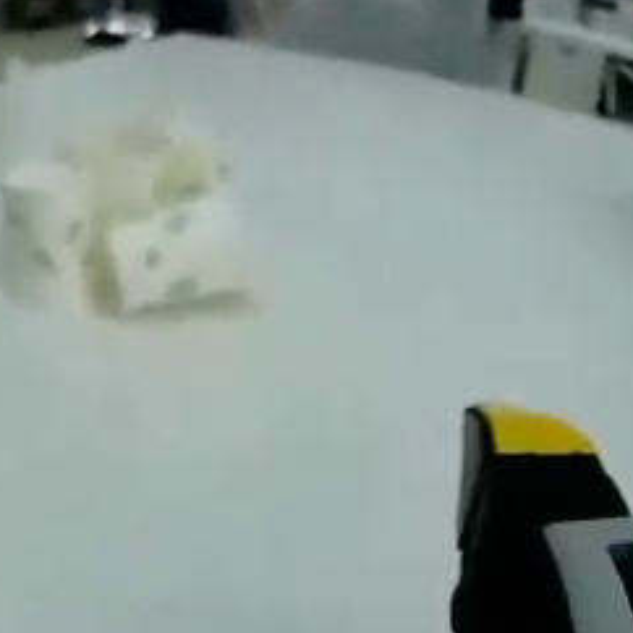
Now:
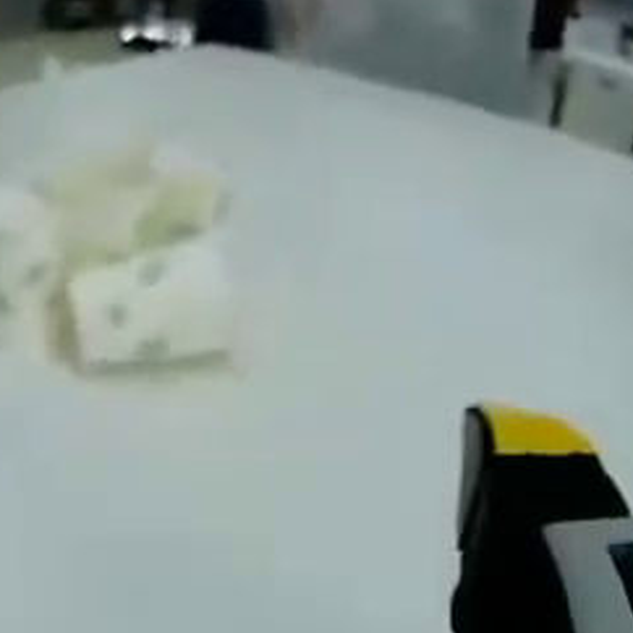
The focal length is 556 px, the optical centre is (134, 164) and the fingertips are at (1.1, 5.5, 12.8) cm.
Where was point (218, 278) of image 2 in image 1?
[233, 228]
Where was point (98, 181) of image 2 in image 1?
[112, 151]
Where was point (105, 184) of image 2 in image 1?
[119, 153]
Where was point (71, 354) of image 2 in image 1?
[110, 301]
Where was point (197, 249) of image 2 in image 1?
[212, 203]
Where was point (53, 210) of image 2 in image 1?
[79, 176]
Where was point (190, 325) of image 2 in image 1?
[214, 268]
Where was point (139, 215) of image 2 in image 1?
[155, 179]
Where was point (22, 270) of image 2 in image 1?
[63, 227]
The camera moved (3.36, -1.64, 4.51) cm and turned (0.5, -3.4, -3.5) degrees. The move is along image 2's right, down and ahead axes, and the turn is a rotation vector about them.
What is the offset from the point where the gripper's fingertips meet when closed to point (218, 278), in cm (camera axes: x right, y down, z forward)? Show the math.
Match in image 1: (233, 228)
Lens distortion: small
Without the rotation = (233, 228) rotated by (-0.5, 3.4, 3.5) degrees = (263, 241)
Disparity in x = 263 - 218 = 45 px
Pixels from centre = 263 - 134 = 129 px
Depth = (focal length × move right - pixels from centre × move ahead) / disparity = (556 × 3.36 - 129 × 4.51) / 45 = (1868.16 - 581.79) / 45 = 1286.37 / 45 = 28.6 cm
Right of the camera = (x - centre x) × depth / focal length = (218 - 134) × 28.6 / 556 = 4.3 cm
Down from the camera = (y - centre y) × depth / focal length = (278 - 164) × 28.6 / 556 = 5.9 cm
From the fingertips = (right, down, depth) - fingertips = (4.3, 5.9, 28.6) - (1.1, 5.5, 12.8) = (3.2, 0.4, 15.8) cm
Would the fingertips close on that exact spot? no
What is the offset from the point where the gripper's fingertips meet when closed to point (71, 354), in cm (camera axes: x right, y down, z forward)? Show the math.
Match in image 1: (110, 301)
Lens distortion: small
Without the rotation = (110, 301) rotated by (-0.5, 3.4, 3.5) degrees = (134, 305)
Disparity in x = 134 - 71 = 63 px
Pixels from centre = 134 - 134 = 0 px
Depth = (focal length × move right - pixels from centre × move ahead) / disparity = (556 × 3.36 - 0 × 4.51) / 63 = (1868.16 - 0) / 63 = 1868.16 / 63 = 29.7 cm
Right of the camera ≈ -3.5 cm
Down from the camera ≈ 10.6 cm
From the fingertips = (right, down, depth) - fingertips = (-3.5, 10.6, 29.7) - (1.1, 5.5, 12.8) = (-4.6, 5.1, 16.9) cm
Would the fingertips close on that exact spot? no
